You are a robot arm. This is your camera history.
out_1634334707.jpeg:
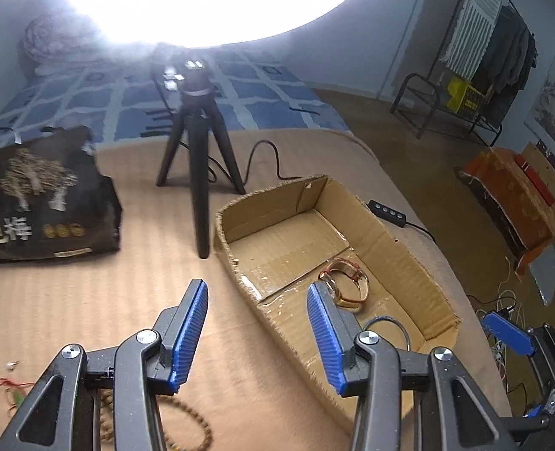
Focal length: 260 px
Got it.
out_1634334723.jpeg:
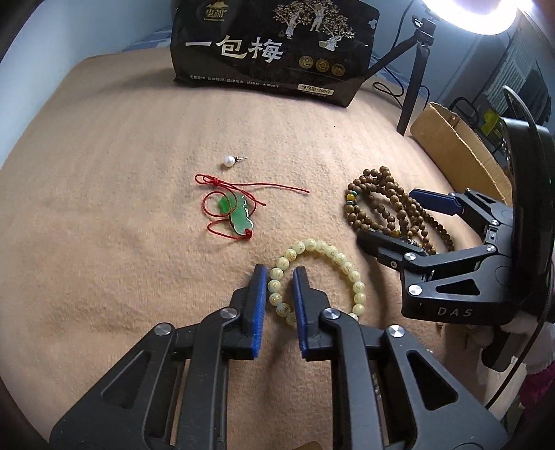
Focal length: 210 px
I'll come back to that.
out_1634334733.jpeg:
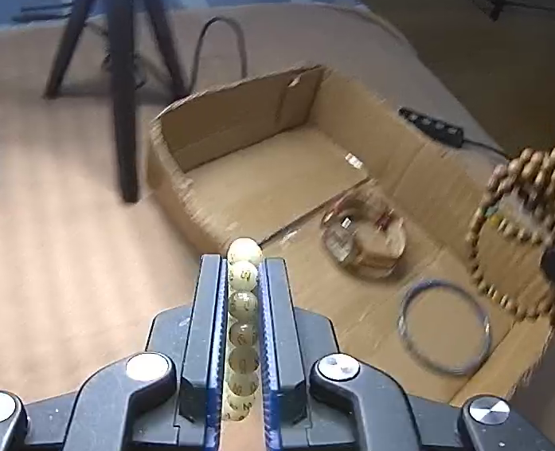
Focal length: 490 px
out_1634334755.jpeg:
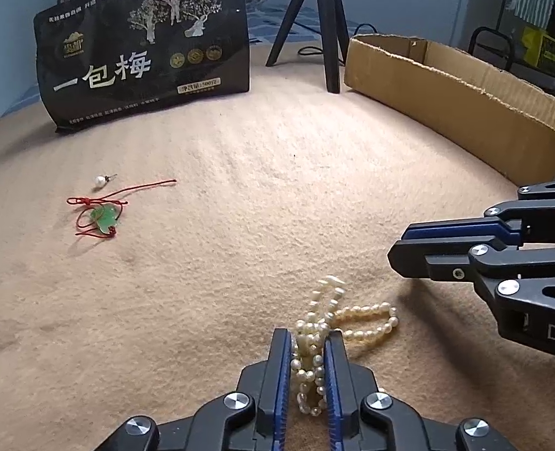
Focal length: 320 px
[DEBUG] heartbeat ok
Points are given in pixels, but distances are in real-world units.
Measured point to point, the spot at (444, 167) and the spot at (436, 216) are 0.07m apart.
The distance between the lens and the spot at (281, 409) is 0.07m.
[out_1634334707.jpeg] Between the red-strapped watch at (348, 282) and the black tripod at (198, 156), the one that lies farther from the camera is the red-strapped watch.
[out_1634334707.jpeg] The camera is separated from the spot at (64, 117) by 0.40m.
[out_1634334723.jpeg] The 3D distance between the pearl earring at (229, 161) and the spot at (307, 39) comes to 0.18m.
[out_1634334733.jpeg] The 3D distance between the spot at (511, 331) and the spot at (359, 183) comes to 0.16m.
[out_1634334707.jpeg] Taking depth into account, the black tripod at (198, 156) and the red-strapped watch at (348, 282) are 0.22m apart.
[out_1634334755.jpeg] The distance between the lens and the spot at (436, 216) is 0.19m.
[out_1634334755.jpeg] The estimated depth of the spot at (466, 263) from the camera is 0.11m.
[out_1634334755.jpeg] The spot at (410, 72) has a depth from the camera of 0.26m.
